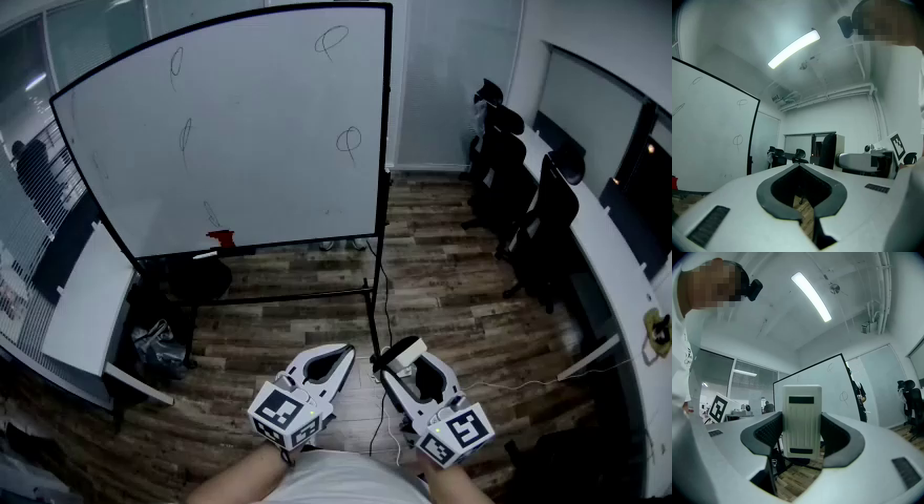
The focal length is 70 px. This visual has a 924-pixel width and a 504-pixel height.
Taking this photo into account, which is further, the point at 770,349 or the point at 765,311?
the point at 770,349

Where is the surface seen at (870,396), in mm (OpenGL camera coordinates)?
(2084, -537, -1586)

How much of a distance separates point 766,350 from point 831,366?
2183 millimetres

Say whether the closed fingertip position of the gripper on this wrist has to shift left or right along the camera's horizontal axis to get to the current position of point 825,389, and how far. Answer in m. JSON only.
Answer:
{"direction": "right", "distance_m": 0.294}

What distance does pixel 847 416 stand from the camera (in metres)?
0.565

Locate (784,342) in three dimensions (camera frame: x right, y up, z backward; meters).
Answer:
(-0.555, 1.427, -2.798)

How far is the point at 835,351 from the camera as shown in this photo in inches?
90.31

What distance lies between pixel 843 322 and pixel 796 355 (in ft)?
7.576

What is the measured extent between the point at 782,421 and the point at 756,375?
2.052m

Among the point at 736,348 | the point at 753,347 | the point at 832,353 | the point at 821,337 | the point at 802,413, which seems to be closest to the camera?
the point at 802,413

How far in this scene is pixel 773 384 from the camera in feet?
4.444

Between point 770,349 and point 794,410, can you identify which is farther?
point 770,349

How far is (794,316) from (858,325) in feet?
7.345

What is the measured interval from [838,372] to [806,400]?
737mm

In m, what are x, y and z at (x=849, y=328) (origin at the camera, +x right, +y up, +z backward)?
(1.847, 1.775, -2.022)

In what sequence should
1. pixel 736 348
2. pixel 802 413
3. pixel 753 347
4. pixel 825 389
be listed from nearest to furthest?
pixel 802 413, pixel 825 389, pixel 736 348, pixel 753 347

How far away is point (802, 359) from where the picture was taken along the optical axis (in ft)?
10.224

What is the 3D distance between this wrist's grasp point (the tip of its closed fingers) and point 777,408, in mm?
1217

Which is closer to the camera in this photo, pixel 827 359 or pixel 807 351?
pixel 827 359

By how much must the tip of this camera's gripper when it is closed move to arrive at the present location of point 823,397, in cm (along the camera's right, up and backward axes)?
(26.8, -15.7, -64.4)

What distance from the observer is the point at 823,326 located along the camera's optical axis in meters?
2.237

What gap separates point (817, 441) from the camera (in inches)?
3.11

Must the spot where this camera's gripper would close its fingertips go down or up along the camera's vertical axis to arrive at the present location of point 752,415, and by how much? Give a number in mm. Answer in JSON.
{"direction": "down", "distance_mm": 60}

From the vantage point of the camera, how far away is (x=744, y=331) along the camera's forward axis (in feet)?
5.890

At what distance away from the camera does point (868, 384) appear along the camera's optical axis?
164.7cm

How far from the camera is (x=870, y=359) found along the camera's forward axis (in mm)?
1658
